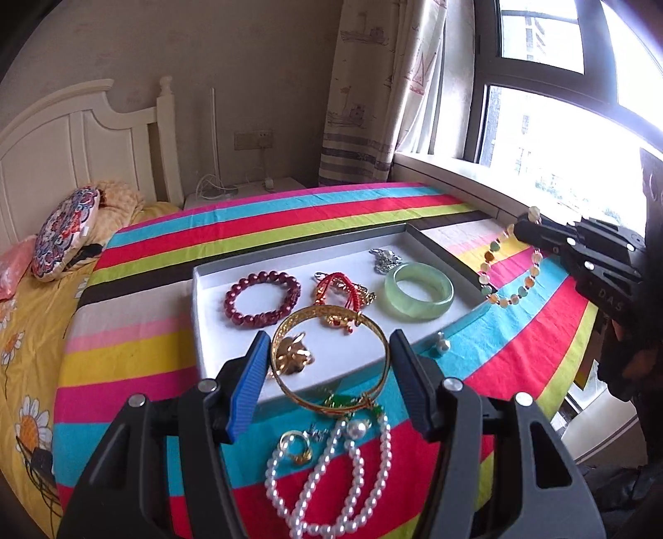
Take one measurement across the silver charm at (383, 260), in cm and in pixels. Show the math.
Physical size: about 3.3 cm
Edge pixels: (374, 263), (399, 256)
Apparent size = sqrt((399 - 374)^2 + (263 - 256)^2) = 26 px
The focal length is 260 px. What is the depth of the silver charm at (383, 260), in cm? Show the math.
Distance from the camera = focal length * physical size / apparent size = 260 * 3.3 / 26 = 33.0 cm
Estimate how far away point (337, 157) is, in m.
0.916
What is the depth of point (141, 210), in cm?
81.4
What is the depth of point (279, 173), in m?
1.151
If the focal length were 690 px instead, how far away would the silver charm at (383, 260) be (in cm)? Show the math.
Distance from the camera = focal length * physical size / apparent size = 690 * 3.3 / 26 = 87.6 cm
